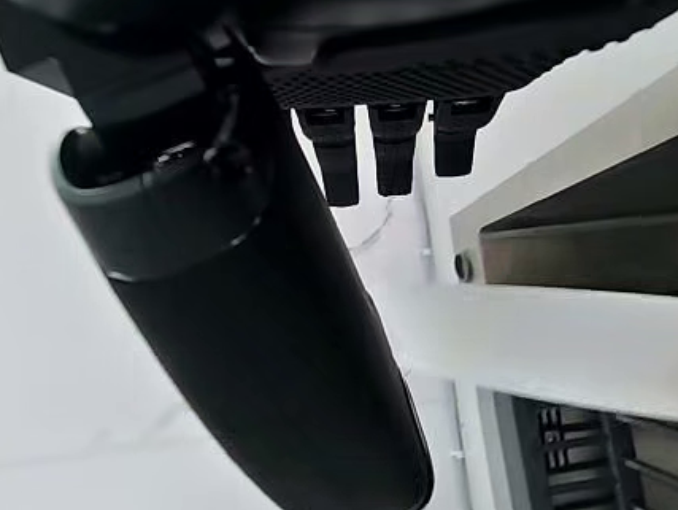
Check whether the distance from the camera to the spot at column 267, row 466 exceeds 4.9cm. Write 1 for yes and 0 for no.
1
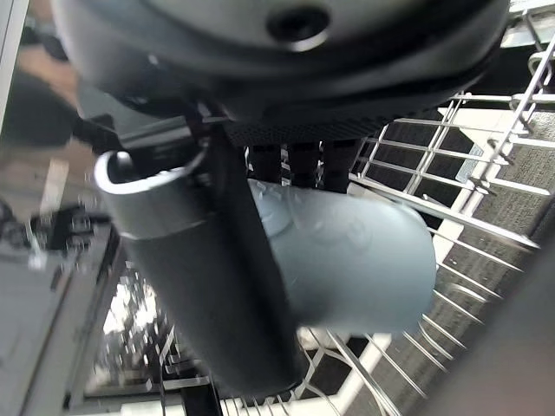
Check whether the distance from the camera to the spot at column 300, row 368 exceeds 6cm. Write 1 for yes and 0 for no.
1
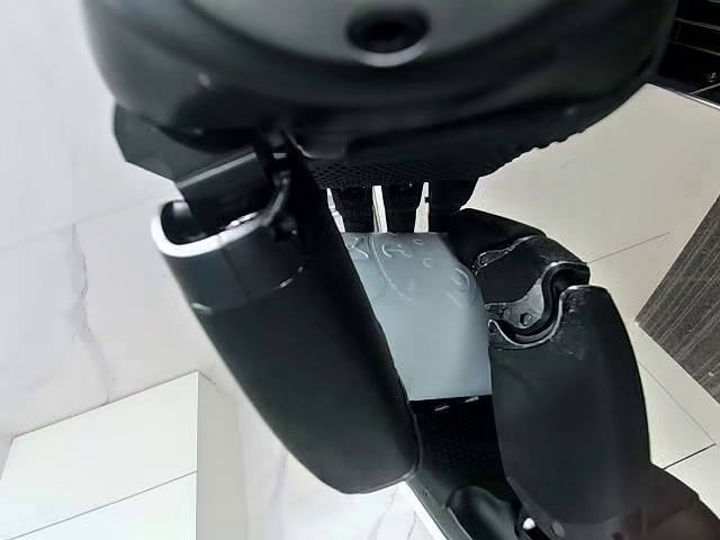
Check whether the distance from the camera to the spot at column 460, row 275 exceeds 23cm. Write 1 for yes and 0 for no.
0
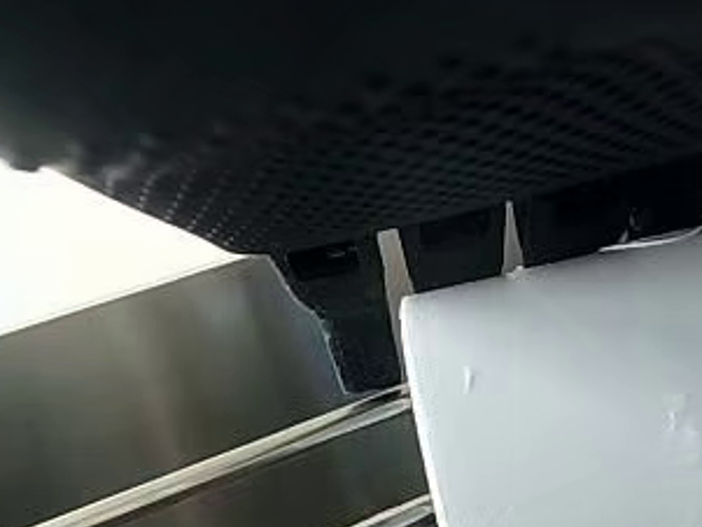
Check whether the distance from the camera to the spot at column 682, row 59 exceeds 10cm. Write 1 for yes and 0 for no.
0
